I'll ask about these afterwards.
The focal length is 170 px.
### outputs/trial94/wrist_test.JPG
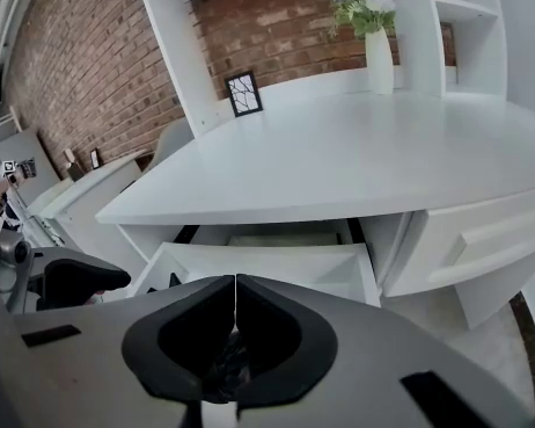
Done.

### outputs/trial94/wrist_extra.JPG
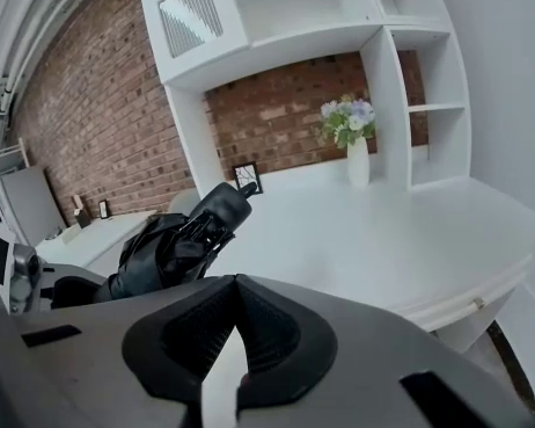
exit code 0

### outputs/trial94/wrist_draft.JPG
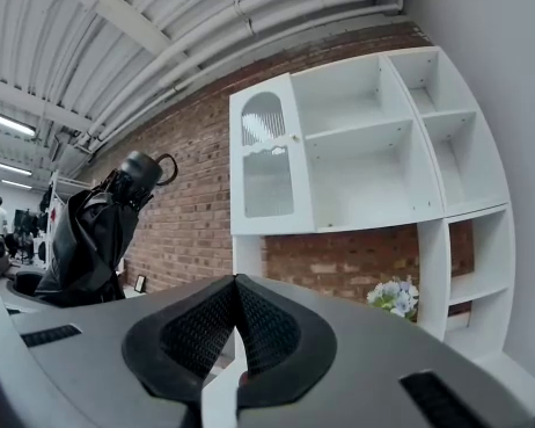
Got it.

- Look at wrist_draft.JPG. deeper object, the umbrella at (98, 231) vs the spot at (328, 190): The spot at (328, 190)
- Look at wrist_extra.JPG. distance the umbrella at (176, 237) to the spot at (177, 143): 87.2 centimeters
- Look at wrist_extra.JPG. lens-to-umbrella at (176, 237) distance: 11.8 centimeters
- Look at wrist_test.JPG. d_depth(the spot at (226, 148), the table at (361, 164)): 12.4 centimeters
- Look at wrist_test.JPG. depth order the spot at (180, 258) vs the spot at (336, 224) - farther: The spot at (336, 224)
